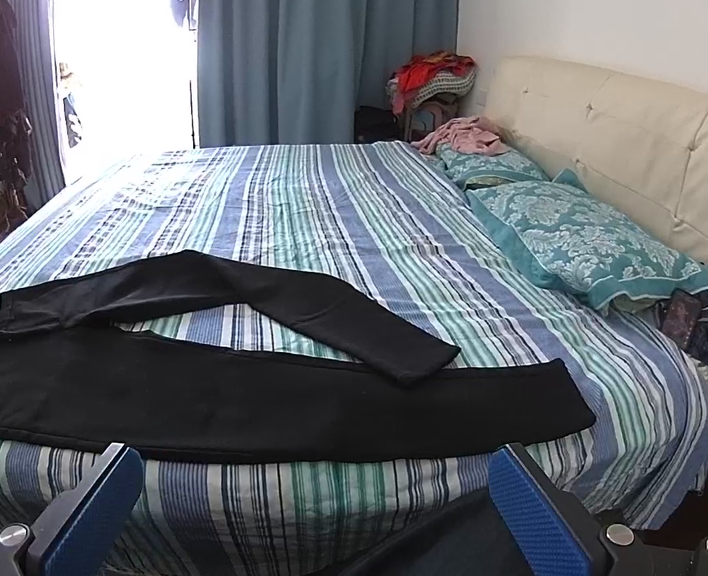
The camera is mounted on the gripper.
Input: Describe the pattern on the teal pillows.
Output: Pale floral and leafy design
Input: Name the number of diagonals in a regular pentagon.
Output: A regular pentagon has five diagonals.
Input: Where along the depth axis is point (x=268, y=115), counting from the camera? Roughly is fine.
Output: 2.5 metres
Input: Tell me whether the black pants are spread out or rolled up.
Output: The black pants are spread out on the bed.
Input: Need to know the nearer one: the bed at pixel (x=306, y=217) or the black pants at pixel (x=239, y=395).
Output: the black pants
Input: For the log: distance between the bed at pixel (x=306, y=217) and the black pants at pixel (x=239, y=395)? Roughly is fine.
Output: 0.7 metres
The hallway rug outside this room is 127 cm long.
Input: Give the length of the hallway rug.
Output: The hallway rug is 127 cm long.
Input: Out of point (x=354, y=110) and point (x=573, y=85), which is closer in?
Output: point (x=573, y=85)
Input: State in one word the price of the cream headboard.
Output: Unknown
